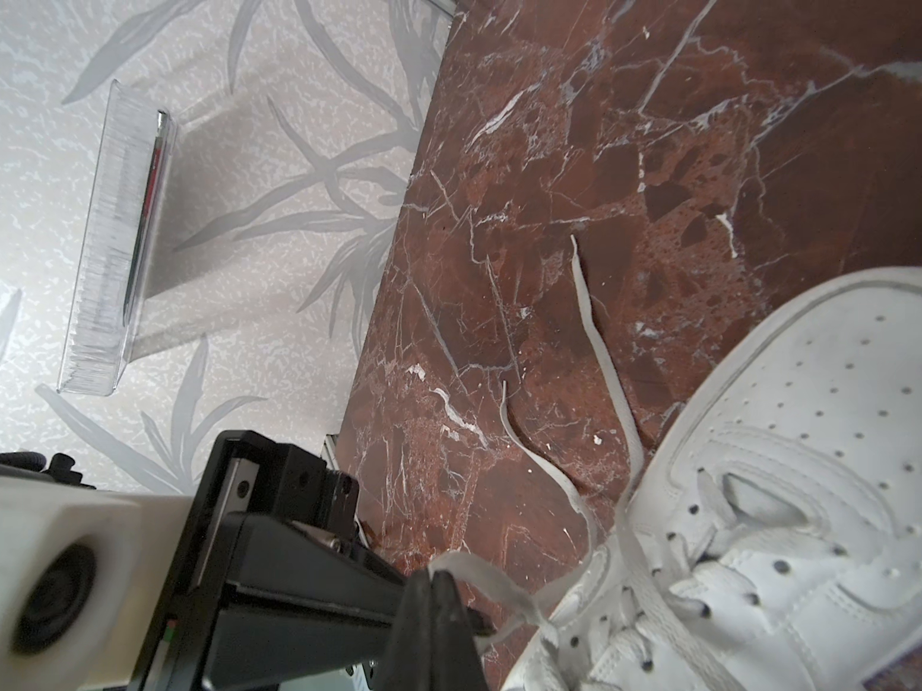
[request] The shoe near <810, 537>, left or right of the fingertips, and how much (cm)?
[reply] right: 11.1 cm
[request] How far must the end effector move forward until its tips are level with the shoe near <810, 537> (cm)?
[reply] 1.8 cm
